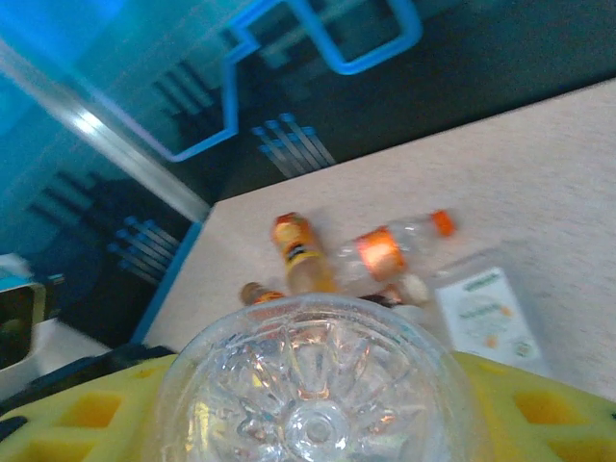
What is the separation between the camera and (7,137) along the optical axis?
70.0 centimetres

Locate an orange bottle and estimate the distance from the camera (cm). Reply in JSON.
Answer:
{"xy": [298, 252], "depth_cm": 51.4}

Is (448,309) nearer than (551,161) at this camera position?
Yes

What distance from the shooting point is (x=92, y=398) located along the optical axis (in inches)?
2.65

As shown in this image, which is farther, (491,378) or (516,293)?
(516,293)

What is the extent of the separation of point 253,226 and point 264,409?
697mm

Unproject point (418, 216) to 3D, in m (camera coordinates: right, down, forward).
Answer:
(0.145, -0.025, 0.503)

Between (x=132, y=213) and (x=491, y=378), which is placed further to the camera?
(x=132, y=213)

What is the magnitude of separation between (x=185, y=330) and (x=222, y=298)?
0.095m

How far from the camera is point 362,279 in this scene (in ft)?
1.474

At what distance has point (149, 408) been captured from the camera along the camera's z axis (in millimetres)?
69

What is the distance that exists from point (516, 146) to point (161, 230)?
2.505 feet

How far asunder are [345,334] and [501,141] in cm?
50.4

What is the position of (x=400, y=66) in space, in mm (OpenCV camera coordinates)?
(127, -233, 519)

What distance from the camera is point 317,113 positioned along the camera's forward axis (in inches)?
24.68

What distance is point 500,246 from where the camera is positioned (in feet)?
1.327

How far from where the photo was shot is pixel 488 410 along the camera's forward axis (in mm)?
63

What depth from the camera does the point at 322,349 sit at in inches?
2.90
